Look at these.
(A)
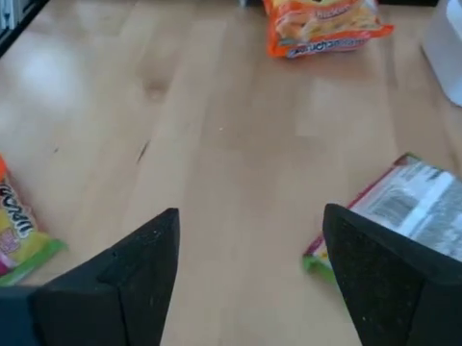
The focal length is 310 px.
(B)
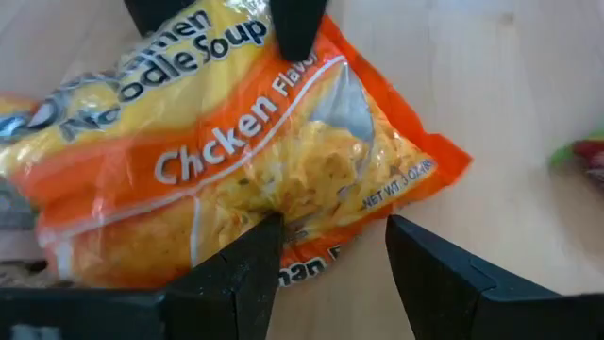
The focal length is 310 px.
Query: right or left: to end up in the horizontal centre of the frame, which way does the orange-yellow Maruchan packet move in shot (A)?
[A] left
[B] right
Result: [A] left
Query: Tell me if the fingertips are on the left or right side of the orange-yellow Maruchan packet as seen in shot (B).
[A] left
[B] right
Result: [B] right
